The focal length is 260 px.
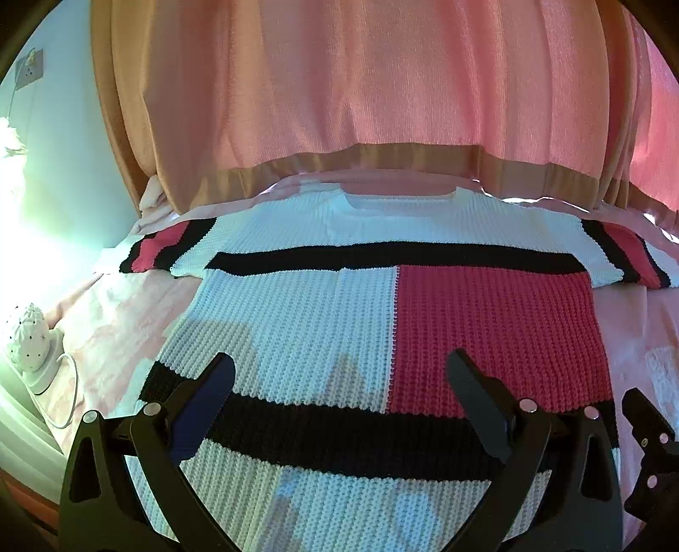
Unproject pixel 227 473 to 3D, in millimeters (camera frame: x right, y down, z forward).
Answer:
(-75, 132, 124)

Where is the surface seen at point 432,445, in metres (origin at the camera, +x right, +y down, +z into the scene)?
(0.058, 0.106, 0.130)

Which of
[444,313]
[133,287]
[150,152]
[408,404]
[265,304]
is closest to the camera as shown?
[408,404]

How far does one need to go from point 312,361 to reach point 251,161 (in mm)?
398

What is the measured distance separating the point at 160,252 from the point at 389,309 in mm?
374

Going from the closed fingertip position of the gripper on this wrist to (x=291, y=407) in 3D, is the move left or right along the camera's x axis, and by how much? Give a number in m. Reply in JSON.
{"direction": "left", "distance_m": 0.034}

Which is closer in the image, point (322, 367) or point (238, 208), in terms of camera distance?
point (322, 367)

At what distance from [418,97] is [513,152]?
180mm

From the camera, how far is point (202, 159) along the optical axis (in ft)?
1.38

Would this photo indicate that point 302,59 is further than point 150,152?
No

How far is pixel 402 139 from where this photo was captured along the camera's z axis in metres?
0.41

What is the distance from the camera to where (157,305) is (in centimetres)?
26.4

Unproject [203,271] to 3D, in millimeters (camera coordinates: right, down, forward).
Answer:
(-175, -6, 301)

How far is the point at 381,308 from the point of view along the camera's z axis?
0.23 meters

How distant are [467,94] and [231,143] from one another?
17.05 inches

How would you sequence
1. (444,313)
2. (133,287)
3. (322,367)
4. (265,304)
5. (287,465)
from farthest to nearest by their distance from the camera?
(133,287)
(265,304)
(444,313)
(322,367)
(287,465)

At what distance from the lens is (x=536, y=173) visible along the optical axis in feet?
1.09

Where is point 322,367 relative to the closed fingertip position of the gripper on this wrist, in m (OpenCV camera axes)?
(-0.013, 0.034, 0.056)

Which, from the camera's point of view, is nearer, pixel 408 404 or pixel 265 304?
pixel 408 404

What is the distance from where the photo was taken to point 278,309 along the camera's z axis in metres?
0.24

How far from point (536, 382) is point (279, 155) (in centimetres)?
48.9

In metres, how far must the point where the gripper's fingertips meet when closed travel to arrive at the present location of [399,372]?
0.07

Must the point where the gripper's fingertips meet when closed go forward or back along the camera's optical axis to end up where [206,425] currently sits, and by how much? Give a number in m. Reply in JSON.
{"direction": "back", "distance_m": 0.057}

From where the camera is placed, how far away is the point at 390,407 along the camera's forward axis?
0.16m

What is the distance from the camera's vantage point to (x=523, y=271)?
23.5cm

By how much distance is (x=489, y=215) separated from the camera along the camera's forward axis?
328 mm

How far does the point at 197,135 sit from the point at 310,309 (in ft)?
1.36
